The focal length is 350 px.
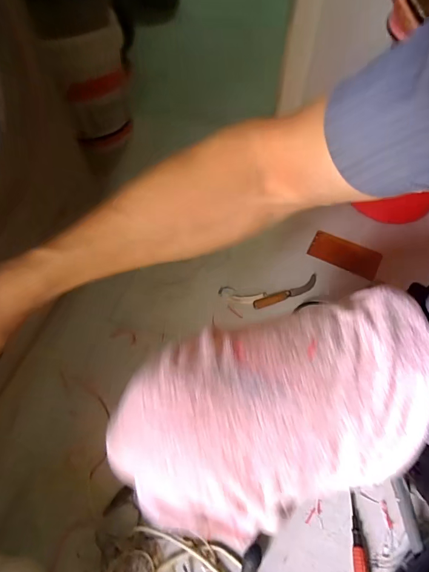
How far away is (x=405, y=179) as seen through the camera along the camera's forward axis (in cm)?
20.7

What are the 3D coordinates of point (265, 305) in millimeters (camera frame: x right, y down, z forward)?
(123, 46, 843)

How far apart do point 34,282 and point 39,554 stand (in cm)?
56.6

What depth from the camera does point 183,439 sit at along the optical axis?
10.14 inches

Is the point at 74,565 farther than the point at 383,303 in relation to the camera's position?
Yes

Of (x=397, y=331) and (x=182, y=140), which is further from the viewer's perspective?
(x=182, y=140)

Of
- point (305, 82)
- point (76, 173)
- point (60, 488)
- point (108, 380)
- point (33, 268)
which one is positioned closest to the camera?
point (33, 268)

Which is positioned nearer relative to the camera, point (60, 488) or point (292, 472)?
point (292, 472)

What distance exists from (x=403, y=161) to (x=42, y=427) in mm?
778

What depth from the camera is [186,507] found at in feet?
0.900

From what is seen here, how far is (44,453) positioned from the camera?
68.7cm

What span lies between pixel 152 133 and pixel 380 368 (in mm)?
1139

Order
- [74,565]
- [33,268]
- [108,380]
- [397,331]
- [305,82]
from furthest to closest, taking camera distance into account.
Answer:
[305,82] → [108,380] → [74,565] → [397,331] → [33,268]

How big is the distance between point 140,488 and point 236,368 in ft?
0.392

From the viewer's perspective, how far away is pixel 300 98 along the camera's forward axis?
47.37 inches

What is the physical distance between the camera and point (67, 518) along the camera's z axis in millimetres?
615

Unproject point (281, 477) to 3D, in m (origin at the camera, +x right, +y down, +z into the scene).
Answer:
(0.053, 0.151, 0.276)

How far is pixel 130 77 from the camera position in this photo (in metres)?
1.149

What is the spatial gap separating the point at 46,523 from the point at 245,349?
0.571m

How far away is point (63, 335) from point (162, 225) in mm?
615

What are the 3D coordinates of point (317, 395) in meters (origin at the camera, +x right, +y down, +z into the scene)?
(0.084, 0.089, 0.284)

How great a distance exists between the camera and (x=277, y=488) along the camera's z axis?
0.279 meters

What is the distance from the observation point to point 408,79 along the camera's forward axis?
0.608ft
